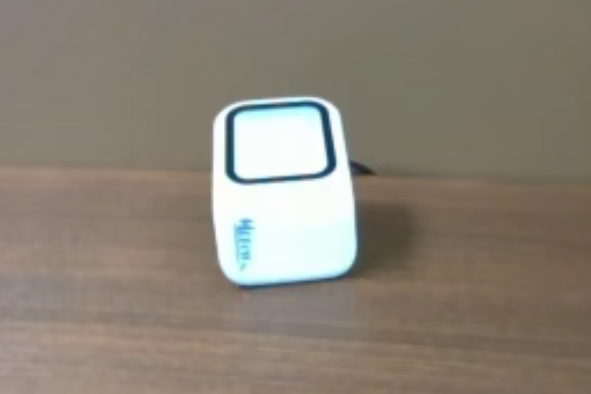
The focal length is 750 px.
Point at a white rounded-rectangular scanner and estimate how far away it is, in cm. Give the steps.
Location: (279, 184)
Opposite edges: (214, 196), (350, 184)
Apparent size = sqrt((350 - 214)^2 + (196 - 184)^2) = 137 px
True size ≈ 8.7 cm
Depth = focal length * true size / apparent size = 750 * 8.7 / 137 = 47.6 cm
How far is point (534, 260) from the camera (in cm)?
51.2
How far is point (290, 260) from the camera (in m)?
0.488
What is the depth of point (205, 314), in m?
0.465
